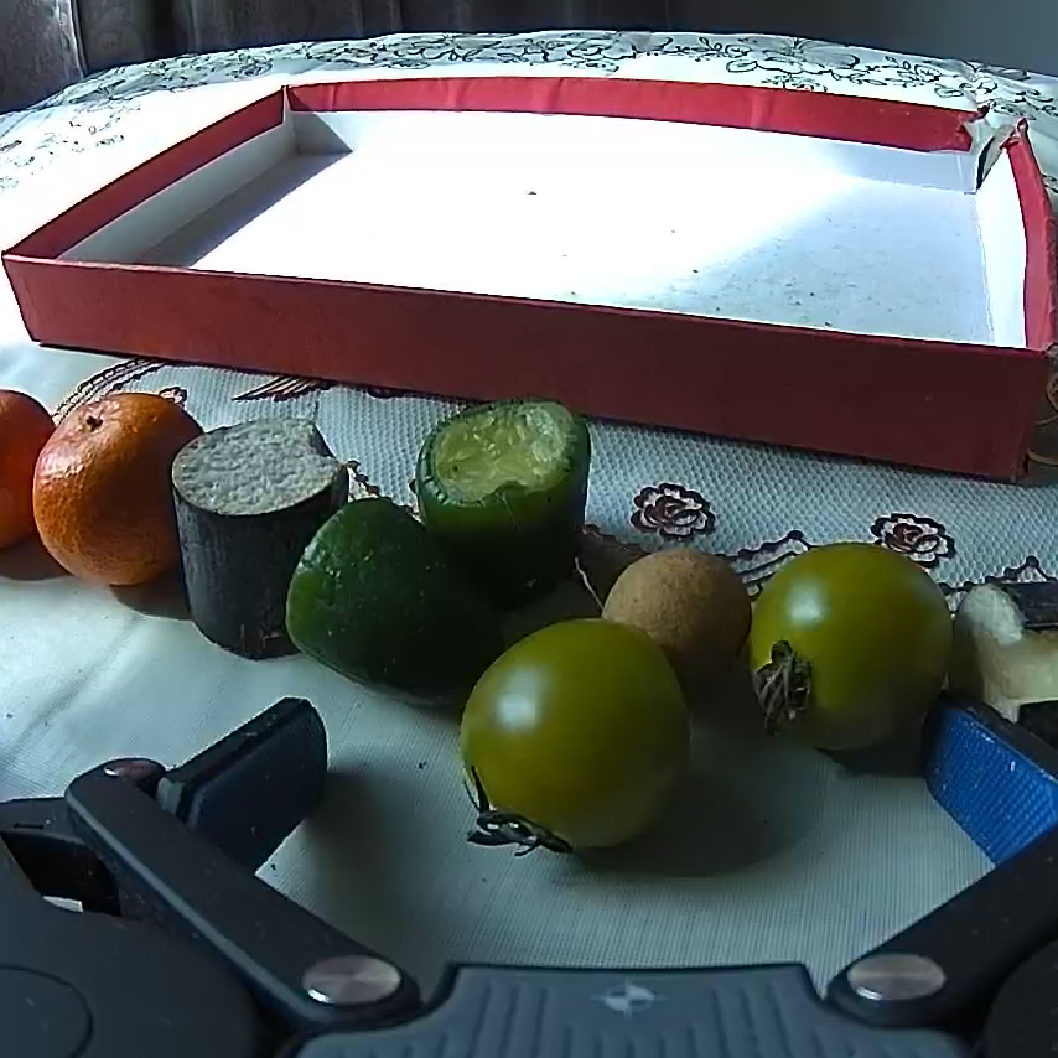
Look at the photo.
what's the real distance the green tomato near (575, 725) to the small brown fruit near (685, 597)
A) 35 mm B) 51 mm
A
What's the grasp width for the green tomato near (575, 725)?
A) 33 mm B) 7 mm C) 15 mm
A
